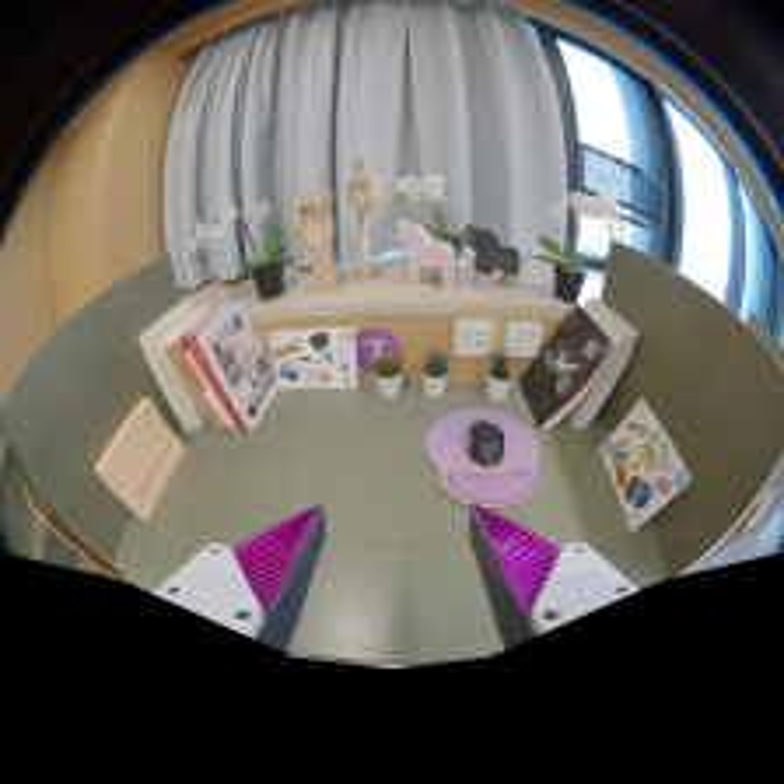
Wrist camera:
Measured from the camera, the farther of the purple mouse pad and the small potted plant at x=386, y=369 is the small potted plant.
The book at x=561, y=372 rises 20.2cm from the work surface.
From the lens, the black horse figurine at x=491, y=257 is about 62.7cm away.
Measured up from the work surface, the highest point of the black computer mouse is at 5.0cm.
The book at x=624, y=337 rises 23.7cm from the work surface.
